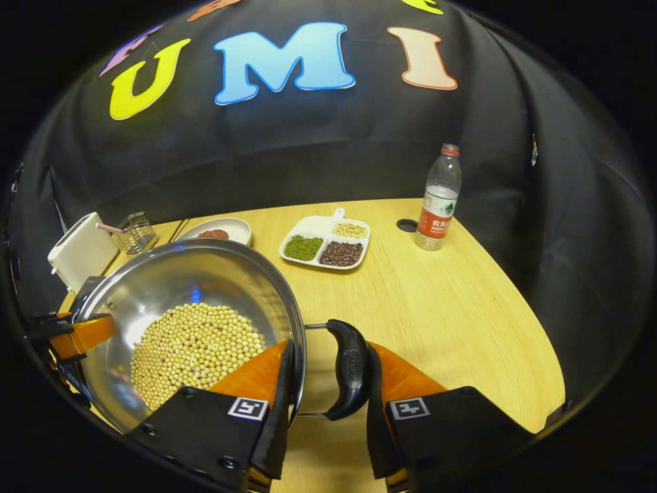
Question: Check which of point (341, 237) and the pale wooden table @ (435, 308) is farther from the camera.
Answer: point (341, 237)

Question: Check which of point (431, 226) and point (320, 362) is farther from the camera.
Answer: point (431, 226)

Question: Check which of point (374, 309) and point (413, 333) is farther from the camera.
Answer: point (374, 309)

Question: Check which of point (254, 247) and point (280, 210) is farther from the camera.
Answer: point (280, 210)

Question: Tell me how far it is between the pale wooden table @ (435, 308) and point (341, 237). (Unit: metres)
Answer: about 0.229 m

